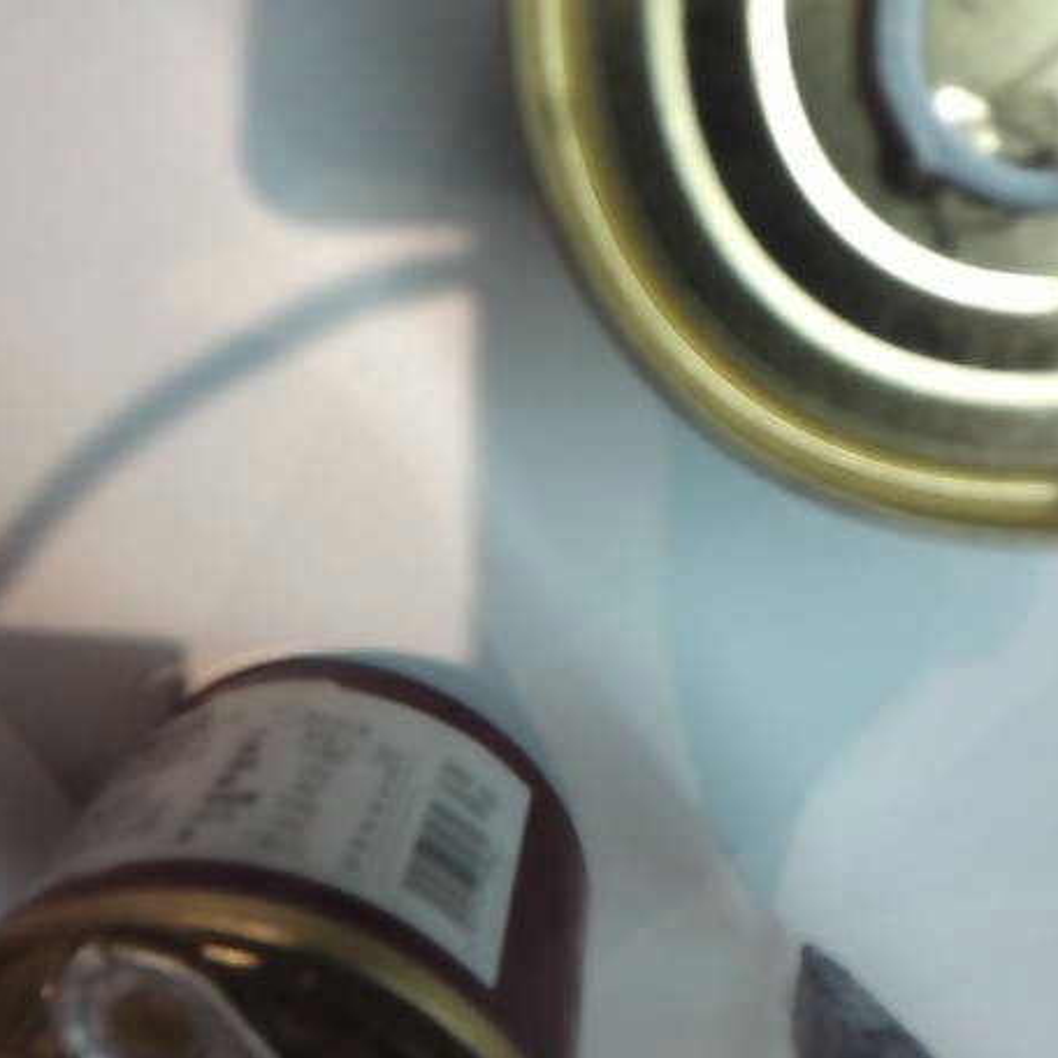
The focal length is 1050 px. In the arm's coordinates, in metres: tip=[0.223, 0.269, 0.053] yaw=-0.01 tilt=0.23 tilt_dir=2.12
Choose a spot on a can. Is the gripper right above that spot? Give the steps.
Can: at (314, 903)
Where the gripper would land: (427, 834)
Gap right in the picture ≈ -0.001 m
Gap up in the picture ≈ 0.018 m, after correcting for the viewing angle (in raw pixels, the point is below the landing spot)
Picture right, in the arm's axes = (cos(yaw), sin(yaw)) = (cos(-0.01), sin(-0.01)) = (1.000, -0.010)
Picture up, in the arm's axes = (-sin(yaw), cos(yaw)) = (0.010, 1.000)
Move = gap right * picture right + gap up * picture up = -0.001 * (1.000, -0.010) + 0.018 * (0.010, 1.000) = (-0.001, 0.018) m
New position = tip + move = (0.223, 0.269) + (-0.001, 0.018) = (0.222, 0.287) m
Length of the move = sqrt((-0.001)^2 + 0.018^2) = 0.018 m
Lined up (within 0.02 m)? 0.018 < 0.02, so yes
